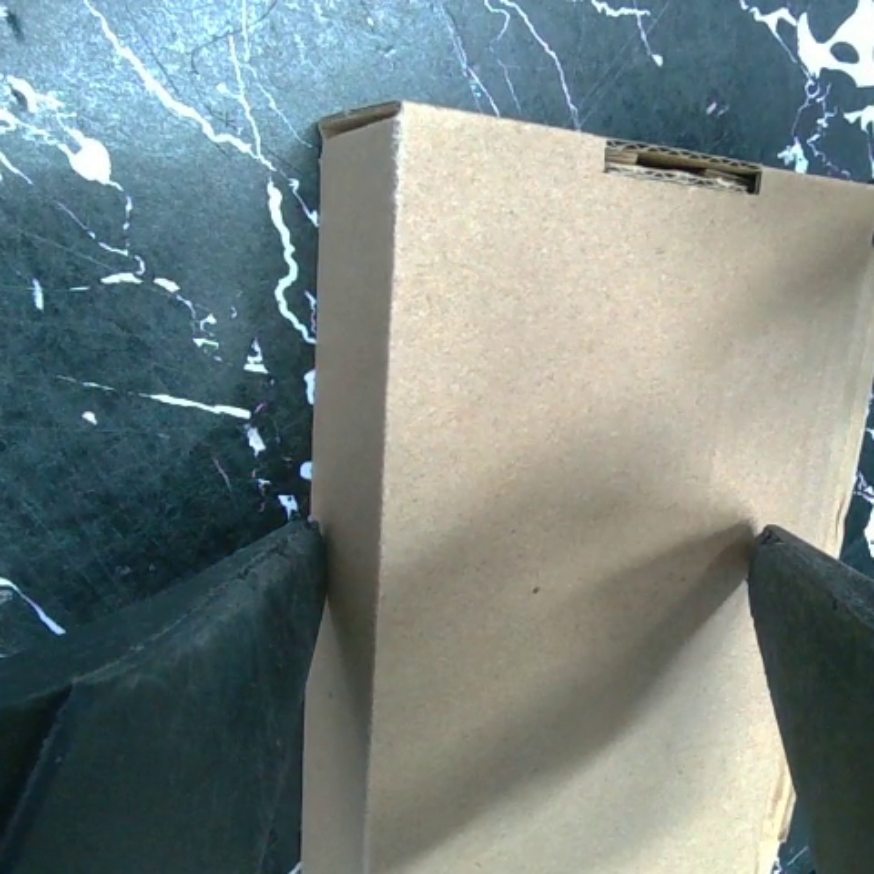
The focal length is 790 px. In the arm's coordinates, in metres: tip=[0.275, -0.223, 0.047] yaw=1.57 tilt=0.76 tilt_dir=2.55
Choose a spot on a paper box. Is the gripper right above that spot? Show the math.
Paper box: pixel (607, 301)
Spot straight below the gripper: (533, 537)
Offset right in the picture ≈ 0.003 m
Offset up in the picture ≈ 0.045 m
Picture right, in the arm's axes = (cos(yaw), sin(yaw)) = (cos(1.57), sin(1.57)) = (0.001, 1.000)
Picture up, in the arm's axes = (-sin(yaw), cos(yaw)) = (-1.000, 0.001)
Move = offset right × picture right + offset up × picture up = 0.003 × (0.001, 1.000) + 0.045 × (-1.000, 0.001) = (-0.045, 0.003) m
New position = tip + move = (0.275, -0.223) + (-0.045, 0.003) = (0.230, -0.220) m
Distance to move = √((-0.045)² + 0.003²) = 0.045 m
Lined up (within 0.02 m)? 0.045 ≥ 0.02, so no
